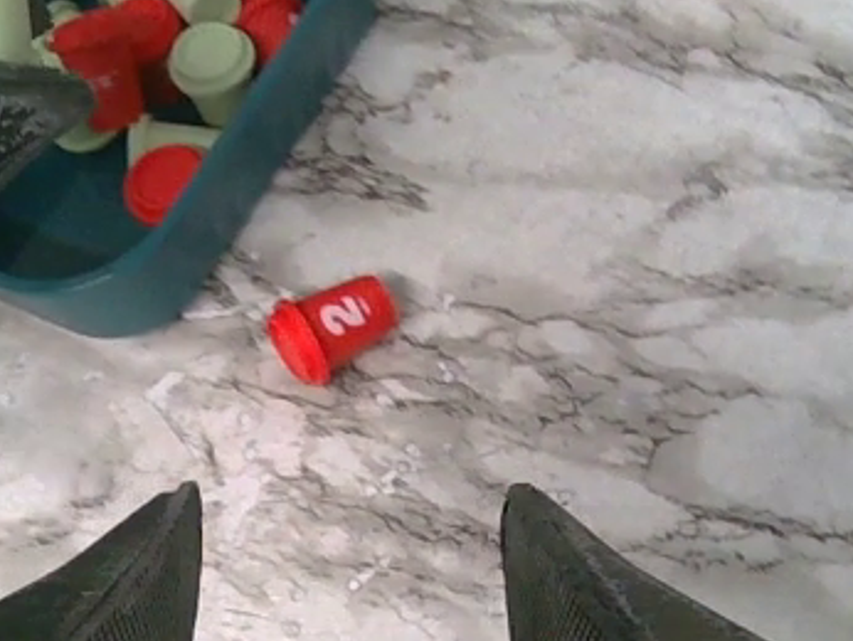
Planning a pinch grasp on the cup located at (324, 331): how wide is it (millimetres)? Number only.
29
